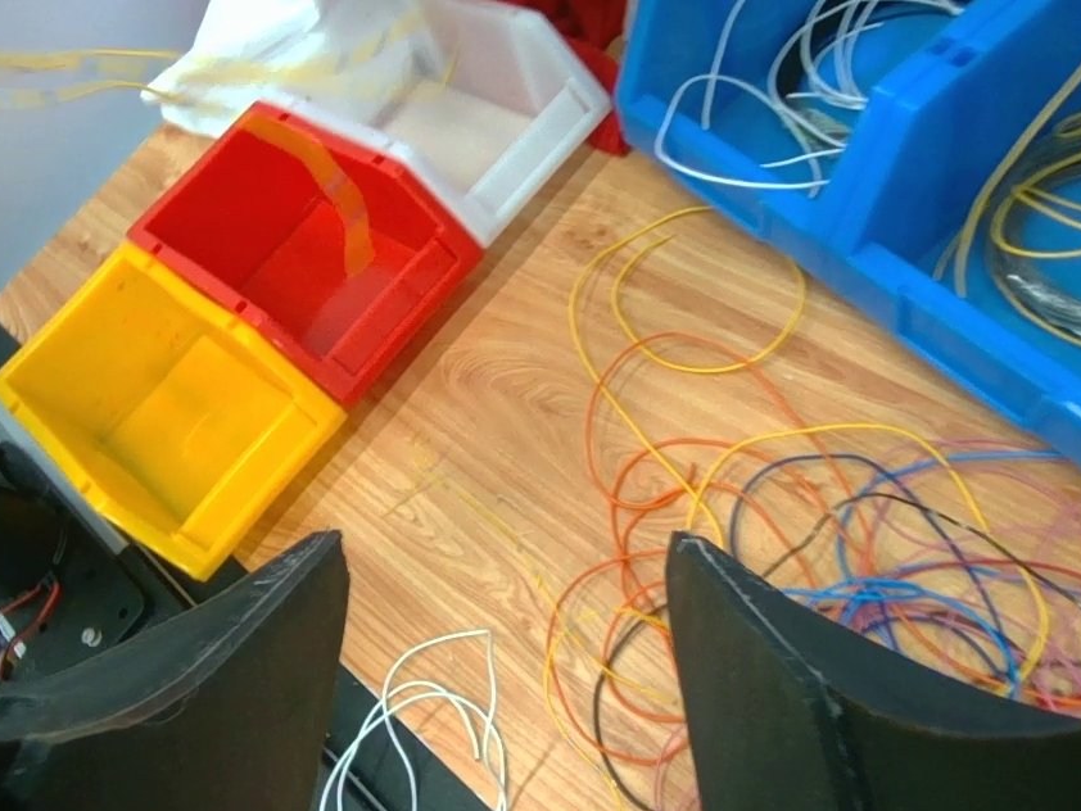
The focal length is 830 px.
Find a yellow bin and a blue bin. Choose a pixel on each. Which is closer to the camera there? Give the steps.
Yellow bin: pixel (177, 418), depth ≈ 53.1 cm
Blue bin: pixel (959, 98), depth ≈ 33.0 cm
Depths: 33.0 < 53.1
Closer: blue bin
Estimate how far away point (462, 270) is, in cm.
47.1
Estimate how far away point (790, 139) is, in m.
0.46
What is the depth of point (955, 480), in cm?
36.5
